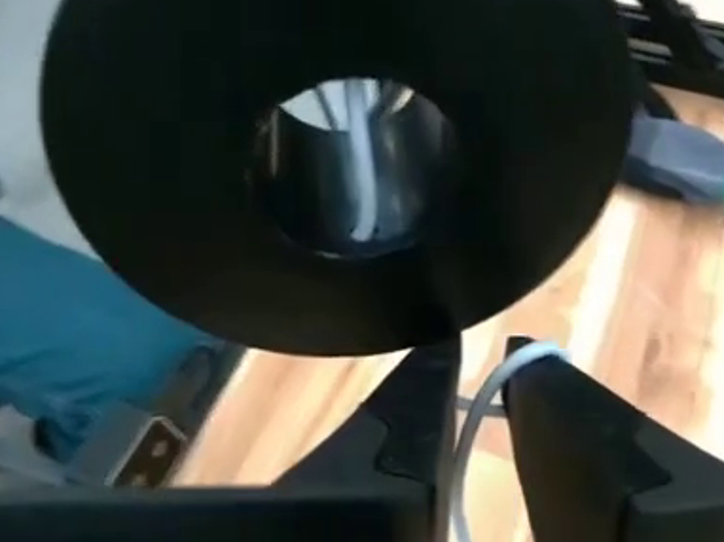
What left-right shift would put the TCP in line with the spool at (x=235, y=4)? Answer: left 1.3 in
